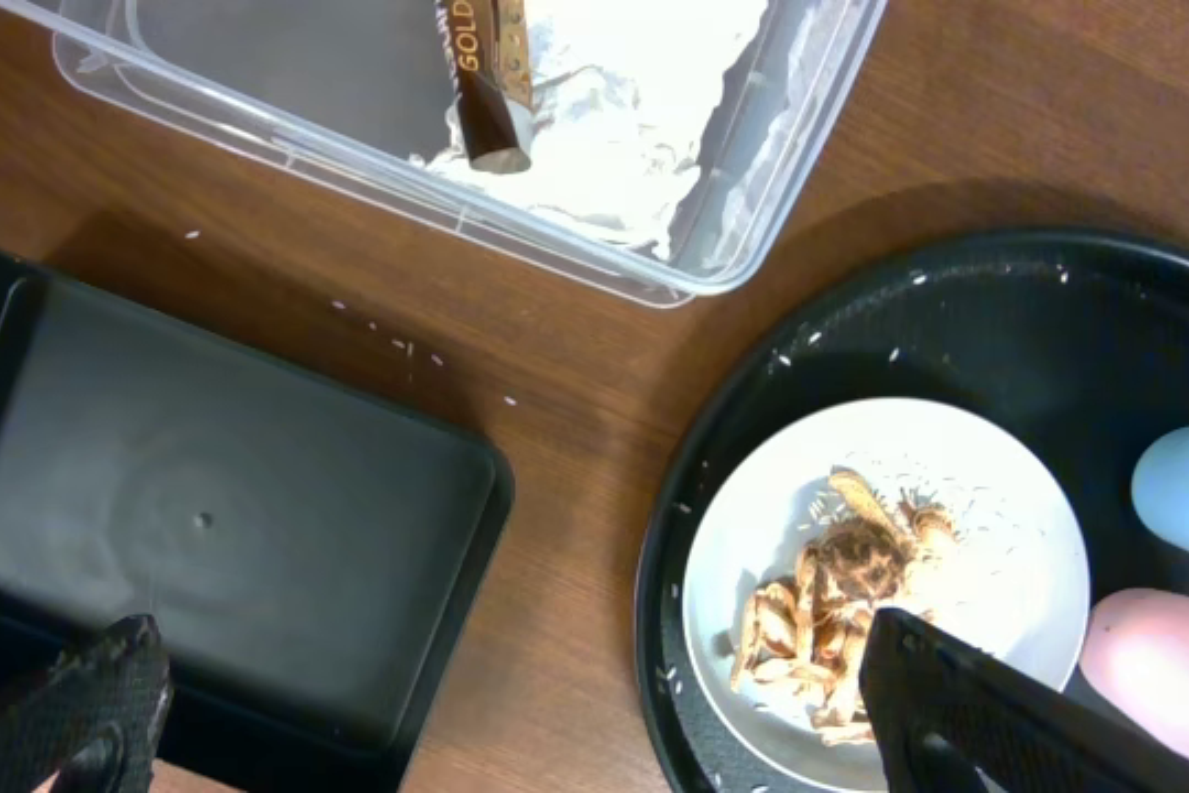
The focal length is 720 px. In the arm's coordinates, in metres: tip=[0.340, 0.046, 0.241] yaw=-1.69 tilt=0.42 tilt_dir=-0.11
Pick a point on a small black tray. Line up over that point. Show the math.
Small black tray: at (115, 470)
Where the gripper would land: (522, 450)
Offset right in the image ≈ -0.198 m
Offset up in the image ≈ -0.013 m
Image right, in the arm's axes = (cos(yaw), sin(yaw)) = (cos(-1.69), sin(-1.69)) = (-0.119, -0.993)
Image up, in the arm's axes = (-sin(yaw), cos(yaw)) = (0.993, -0.119)
Move = offset right × image right + offset up × image up = -0.198 × (-0.119, -0.993) + (-0.013) × (0.993, -0.119) = (0.011, 0.198) m
Target = tip + move = (0.340, 0.046) + (0.011, 0.198) = (0.351, 0.244) m
Distance to move = √(0.011² + 0.198²) = 0.198 m
Lined up already (within 0.02 m)? 0.198 ≥ 0.02, so no
